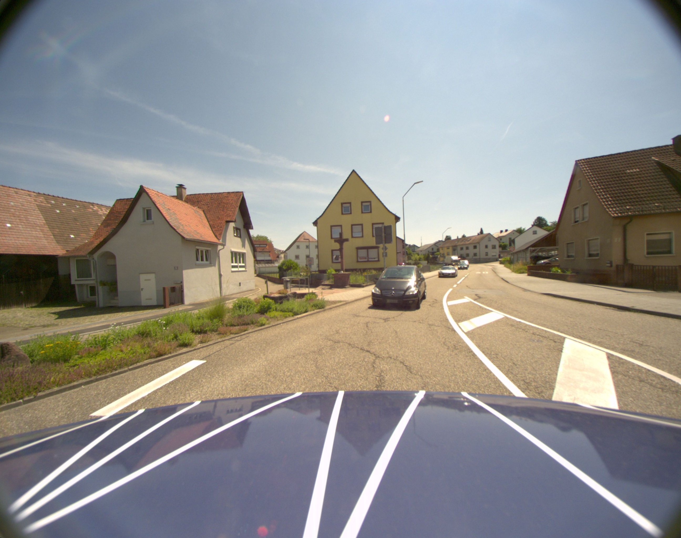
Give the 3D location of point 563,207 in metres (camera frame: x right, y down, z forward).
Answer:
(19.32, -5.60, 20.87)

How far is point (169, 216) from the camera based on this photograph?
15026 mm

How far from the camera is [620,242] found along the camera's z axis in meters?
14.8

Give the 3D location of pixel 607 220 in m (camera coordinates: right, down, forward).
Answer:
(17.03, -3.31, 15.32)

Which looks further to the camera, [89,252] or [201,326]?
[89,252]

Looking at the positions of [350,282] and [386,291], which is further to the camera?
[350,282]

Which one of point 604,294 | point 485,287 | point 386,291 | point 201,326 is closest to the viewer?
point 201,326

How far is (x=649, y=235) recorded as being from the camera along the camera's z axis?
1435cm

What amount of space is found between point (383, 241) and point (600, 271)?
48.0 feet

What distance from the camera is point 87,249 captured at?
59.6 feet

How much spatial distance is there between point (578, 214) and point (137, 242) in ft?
105

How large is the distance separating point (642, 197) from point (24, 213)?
4284 cm

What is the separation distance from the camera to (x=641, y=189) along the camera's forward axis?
15.3 metres

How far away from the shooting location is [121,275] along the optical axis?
593 inches

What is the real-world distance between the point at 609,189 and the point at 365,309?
769 inches

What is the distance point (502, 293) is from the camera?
525 inches

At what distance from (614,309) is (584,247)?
1396 cm

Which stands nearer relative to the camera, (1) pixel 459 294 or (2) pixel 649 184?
(1) pixel 459 294

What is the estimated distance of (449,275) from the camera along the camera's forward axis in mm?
26235

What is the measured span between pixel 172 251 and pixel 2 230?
43.1 ft

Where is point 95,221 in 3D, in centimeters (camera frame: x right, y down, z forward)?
(-2330, -473, 2260)

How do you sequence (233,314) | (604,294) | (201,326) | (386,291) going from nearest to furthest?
1. (201,326)
2. (233,314)
3. (386,291)
4. (604,294)

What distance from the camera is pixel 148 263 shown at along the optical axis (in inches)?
584
